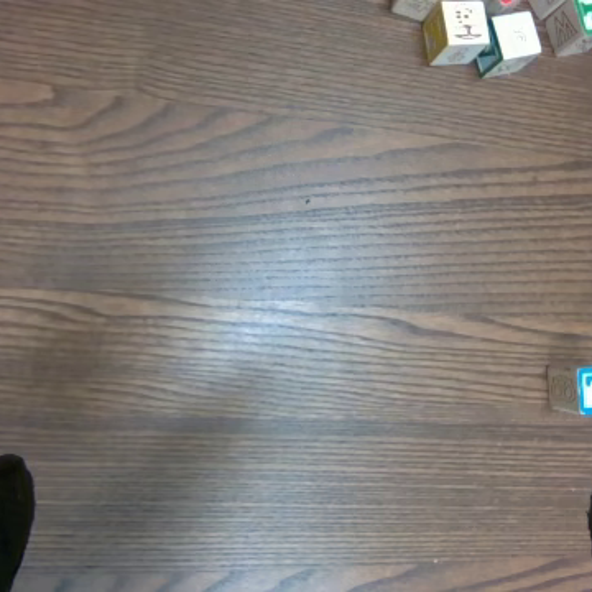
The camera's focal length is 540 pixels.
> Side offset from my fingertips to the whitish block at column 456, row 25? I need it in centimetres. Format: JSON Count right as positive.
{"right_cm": 9.9}
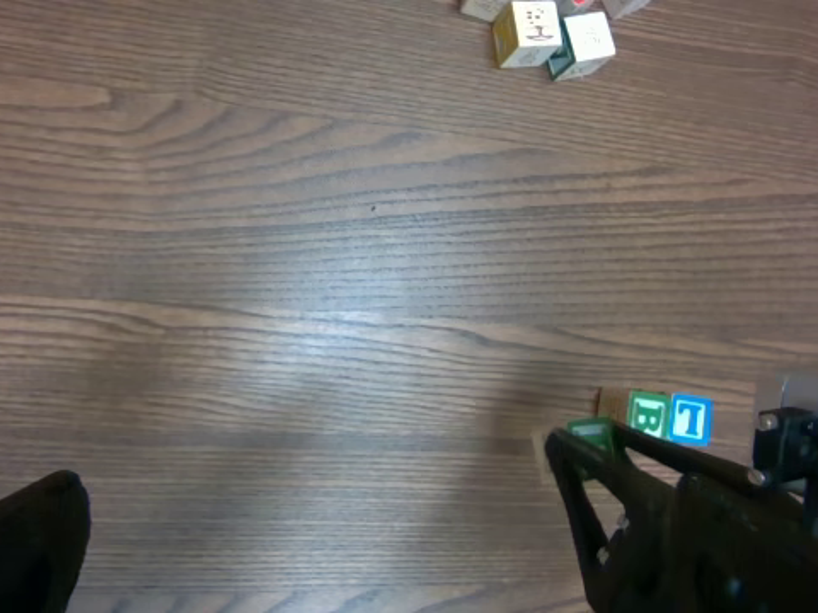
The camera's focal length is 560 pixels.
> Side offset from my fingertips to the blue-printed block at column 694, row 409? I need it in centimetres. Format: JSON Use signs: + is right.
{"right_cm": 20.6}
